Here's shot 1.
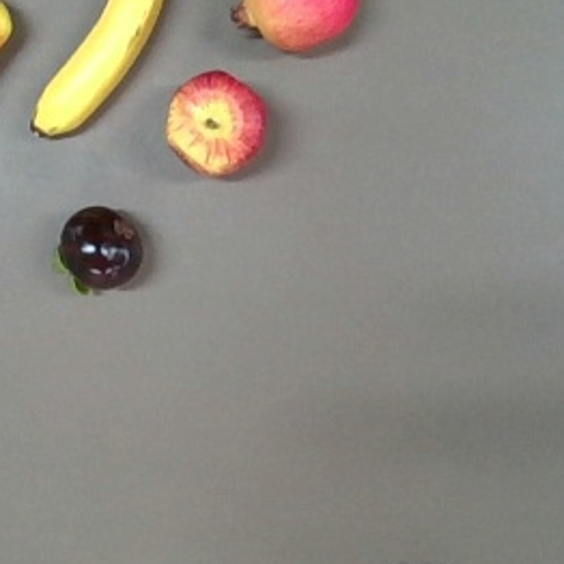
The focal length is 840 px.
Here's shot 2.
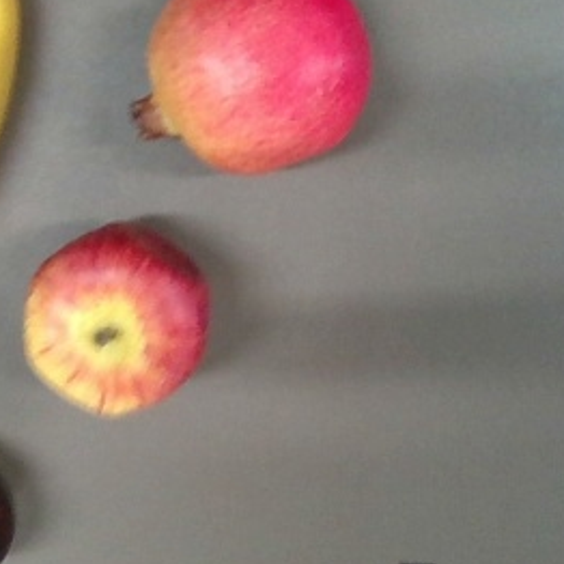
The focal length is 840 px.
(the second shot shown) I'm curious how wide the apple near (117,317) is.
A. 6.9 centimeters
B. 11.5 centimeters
A

